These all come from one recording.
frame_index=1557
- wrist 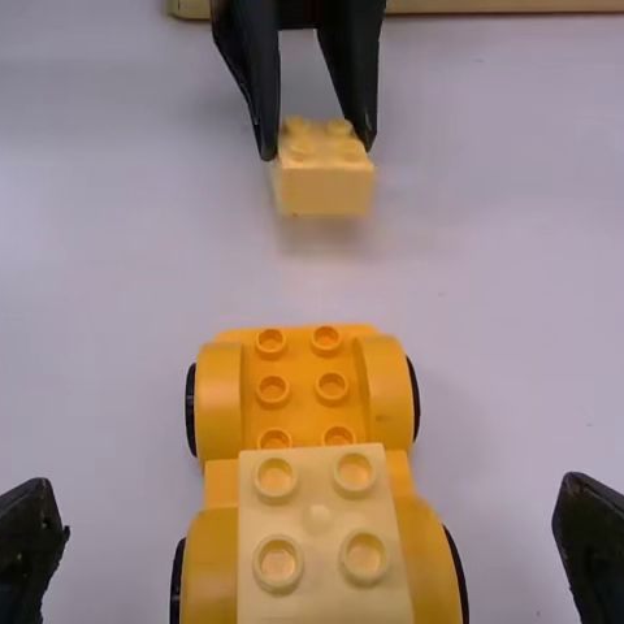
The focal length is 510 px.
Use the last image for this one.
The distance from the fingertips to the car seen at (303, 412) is 4 centimeters.
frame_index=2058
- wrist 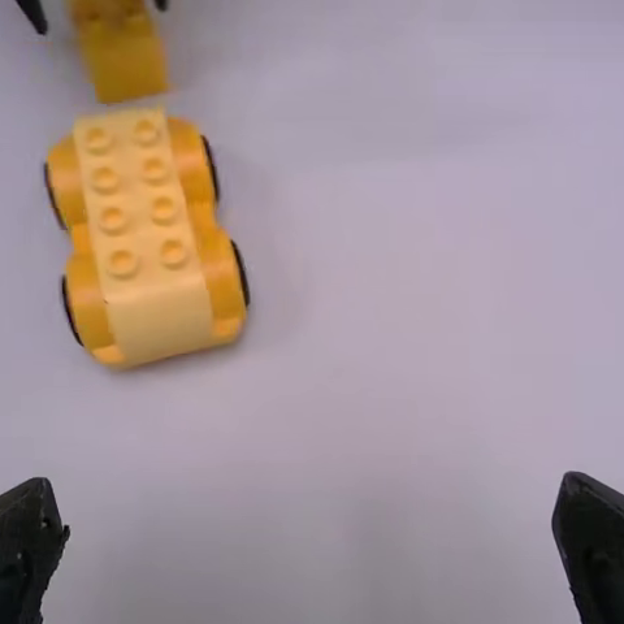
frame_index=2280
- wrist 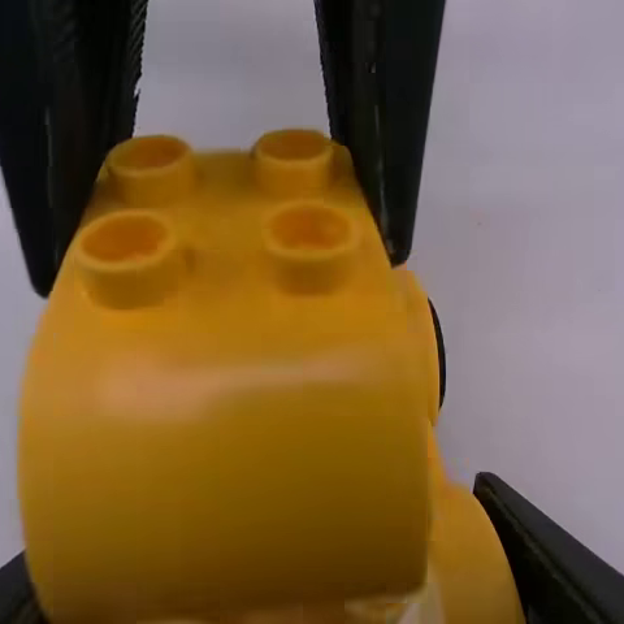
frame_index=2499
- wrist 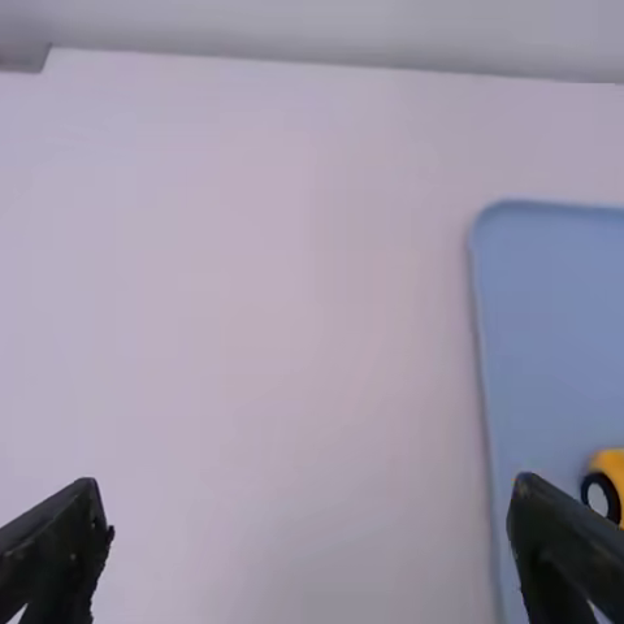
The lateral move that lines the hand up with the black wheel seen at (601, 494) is 15 centimeters to the right.
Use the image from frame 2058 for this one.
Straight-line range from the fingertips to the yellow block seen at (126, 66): 20 centimeters.
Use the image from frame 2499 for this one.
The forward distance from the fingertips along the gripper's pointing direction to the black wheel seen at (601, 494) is 13 centimeters.
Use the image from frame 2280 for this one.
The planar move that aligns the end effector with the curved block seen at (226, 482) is 1 centimeter to the left and 4 centimeters up.
